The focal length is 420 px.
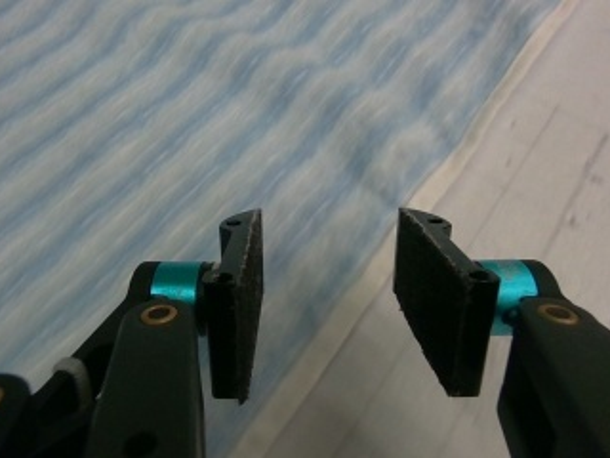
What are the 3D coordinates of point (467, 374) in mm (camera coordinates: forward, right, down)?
(75, 29, 26)

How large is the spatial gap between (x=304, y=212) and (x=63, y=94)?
103 millimetres

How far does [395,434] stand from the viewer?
0.106 meters

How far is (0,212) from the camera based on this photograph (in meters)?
0.127

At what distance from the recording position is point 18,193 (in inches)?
5.16

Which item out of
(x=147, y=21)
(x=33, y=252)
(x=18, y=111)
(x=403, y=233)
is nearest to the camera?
(x=403, y=233)

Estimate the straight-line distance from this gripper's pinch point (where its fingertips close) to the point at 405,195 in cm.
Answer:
4.5

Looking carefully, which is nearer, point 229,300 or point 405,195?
point 229,300

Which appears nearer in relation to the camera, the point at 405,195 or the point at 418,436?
the point at 418,436

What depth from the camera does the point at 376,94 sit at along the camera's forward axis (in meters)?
0.162

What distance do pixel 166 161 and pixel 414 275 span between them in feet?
0.303

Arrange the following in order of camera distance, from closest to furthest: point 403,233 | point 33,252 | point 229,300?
point 229,300, point 403,233, point 33,252

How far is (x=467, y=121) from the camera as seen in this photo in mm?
160

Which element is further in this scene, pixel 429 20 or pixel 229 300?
pixel 429 20

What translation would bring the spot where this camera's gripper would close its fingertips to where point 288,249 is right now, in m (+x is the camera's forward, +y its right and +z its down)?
(0.016, -0.009, 0.000)

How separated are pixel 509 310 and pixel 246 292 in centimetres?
4.7

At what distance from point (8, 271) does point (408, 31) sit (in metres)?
0.178

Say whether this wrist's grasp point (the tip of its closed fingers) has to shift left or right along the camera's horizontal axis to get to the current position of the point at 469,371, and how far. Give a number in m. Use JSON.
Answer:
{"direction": "right", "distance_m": 0.025}

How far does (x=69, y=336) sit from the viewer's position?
110mm

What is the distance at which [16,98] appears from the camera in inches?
5.92

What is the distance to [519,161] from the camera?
0.497ft

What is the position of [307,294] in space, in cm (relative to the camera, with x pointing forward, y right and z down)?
(12.3, 0.1, 1.9)

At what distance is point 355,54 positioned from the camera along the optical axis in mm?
173

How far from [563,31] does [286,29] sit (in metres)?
0.123

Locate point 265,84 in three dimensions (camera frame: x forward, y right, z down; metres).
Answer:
(0.160, -0.015, -0.056)

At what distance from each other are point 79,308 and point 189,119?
0.075 m

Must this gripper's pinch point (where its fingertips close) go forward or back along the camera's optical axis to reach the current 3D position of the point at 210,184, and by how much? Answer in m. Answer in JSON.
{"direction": "forward", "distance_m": 0.024}
